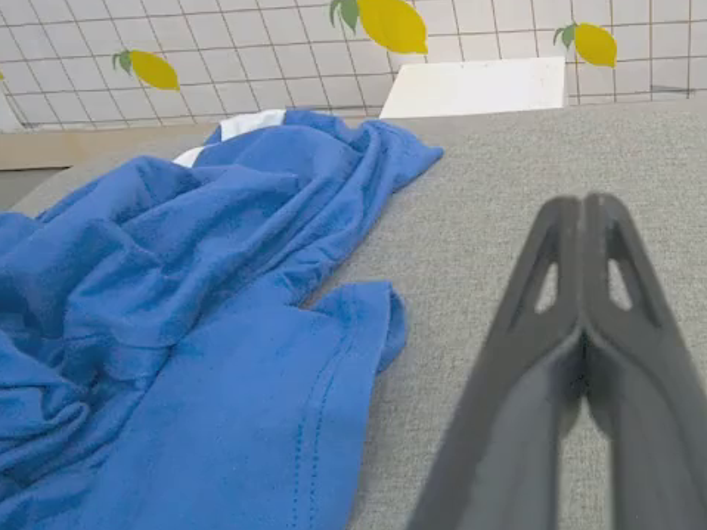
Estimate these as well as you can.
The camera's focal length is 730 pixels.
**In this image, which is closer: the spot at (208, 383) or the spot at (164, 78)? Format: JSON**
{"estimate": "spot at (208, 383)"}

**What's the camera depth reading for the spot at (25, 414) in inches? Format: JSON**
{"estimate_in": 10.3}

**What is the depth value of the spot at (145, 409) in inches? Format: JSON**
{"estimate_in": 10.2}

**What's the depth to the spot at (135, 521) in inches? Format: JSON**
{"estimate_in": 9.1}

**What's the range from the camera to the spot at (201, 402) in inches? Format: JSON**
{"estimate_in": 9.8}

